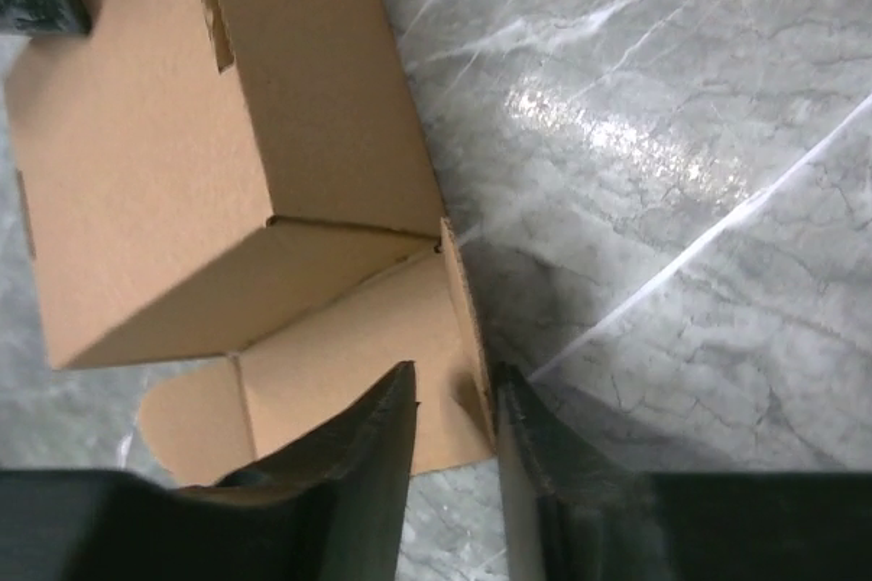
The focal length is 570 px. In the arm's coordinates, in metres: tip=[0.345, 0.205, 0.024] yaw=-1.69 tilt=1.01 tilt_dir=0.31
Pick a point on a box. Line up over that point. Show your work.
Box: pixel (223, 164)
Going straight down, the gripper lands at: (471, 373)
Error right in the image ~ -0.021 m
Error up in the image ~ 0.049 m
Image right, in the arm's axes = (cos(yaw), sin(yaw)) = (cos(-1.69), sin(-1.69)) = (-0.119, -0.993)
Image up, in the arm's axes = (-sin(yaw), cos(yaw)) = (0.993, -0.119)
Move = error right * image right + error up * image up = -0.021 * (-0.119, -0.993) + 0.049 * (0.993, -0.119) = (0.051, 0.015) m
Goal = tip + move = (0.345, 0.205) + (0.051, 0.015) = (0.396, 0.220) m
Length of the move = sqrt(0.051**2 + 0.015**2) = 0.053 m
Lined up to begin with (within 0.02 m)? 0.053 >= 0.02, so no
